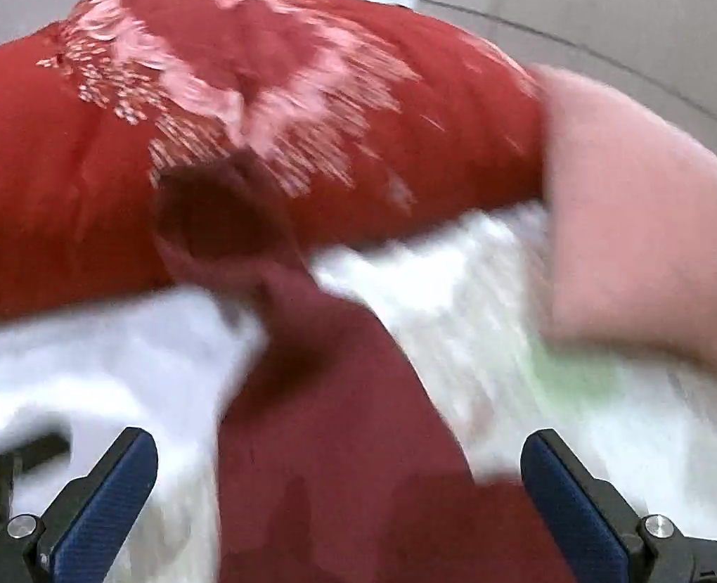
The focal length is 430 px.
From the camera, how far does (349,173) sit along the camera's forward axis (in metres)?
0.319

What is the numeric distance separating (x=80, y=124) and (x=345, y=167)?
0.623 feet

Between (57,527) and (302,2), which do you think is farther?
(302,2)

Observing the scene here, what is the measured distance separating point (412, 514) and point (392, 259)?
23.6 centimetres

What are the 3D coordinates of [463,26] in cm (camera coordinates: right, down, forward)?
(50.9, -124.4, 172.6)

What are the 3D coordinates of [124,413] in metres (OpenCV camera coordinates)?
(-0.135, 0.071, 0.219)

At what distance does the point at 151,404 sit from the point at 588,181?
0.389 m

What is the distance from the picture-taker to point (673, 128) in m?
0.374

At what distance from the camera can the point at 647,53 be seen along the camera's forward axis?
4.174 feet

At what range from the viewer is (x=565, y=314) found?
28.6 centimetres

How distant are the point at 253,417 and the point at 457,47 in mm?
453

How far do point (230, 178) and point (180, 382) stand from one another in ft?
0.419

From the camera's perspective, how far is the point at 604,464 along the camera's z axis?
24.2 cm

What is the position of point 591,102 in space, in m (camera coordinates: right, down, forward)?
(0.267, -0.216, 0.410)

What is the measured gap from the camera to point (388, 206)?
1.157 ft

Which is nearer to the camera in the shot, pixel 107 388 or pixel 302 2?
pixel 107 388

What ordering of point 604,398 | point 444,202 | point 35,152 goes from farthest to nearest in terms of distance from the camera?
point 444,202 > point 604,398 > point 35,152

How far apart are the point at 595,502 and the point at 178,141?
26.6cm

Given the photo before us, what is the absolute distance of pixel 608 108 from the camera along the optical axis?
392 millimetres

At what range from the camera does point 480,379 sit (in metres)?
0.280

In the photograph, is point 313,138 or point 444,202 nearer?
point 313,138

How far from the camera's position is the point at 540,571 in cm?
17.1

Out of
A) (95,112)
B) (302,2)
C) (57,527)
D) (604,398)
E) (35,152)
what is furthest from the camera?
(302,2)
